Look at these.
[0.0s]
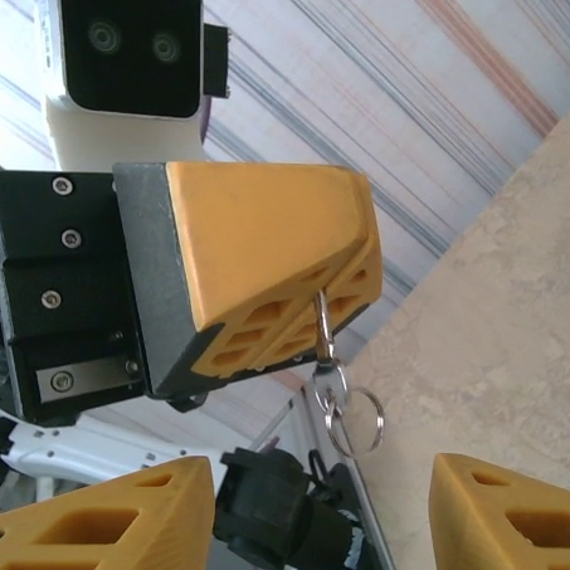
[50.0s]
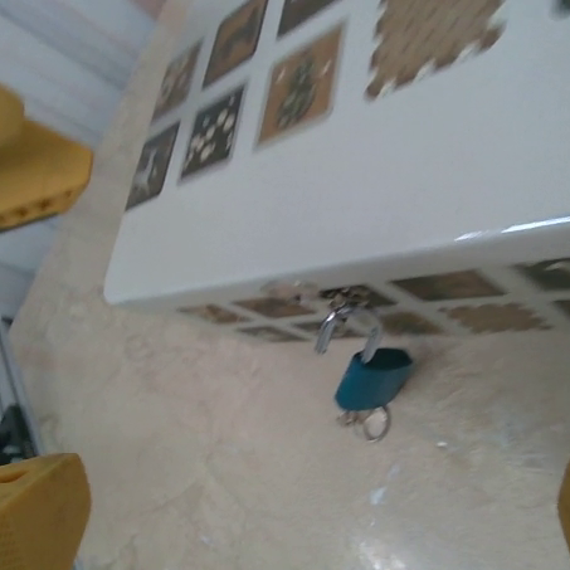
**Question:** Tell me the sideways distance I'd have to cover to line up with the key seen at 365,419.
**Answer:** 1.8 centimeters to the right

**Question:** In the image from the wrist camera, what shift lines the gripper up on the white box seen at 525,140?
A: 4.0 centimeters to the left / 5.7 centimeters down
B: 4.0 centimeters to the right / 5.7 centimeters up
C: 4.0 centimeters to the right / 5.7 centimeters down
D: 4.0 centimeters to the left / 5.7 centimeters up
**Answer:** B

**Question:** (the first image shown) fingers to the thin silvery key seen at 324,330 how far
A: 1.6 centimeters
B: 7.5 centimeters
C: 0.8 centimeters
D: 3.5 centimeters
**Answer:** D

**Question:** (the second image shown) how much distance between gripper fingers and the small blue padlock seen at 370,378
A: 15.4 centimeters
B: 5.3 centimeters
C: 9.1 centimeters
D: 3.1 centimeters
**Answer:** C

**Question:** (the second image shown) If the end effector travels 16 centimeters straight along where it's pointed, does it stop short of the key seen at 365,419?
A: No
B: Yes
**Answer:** A

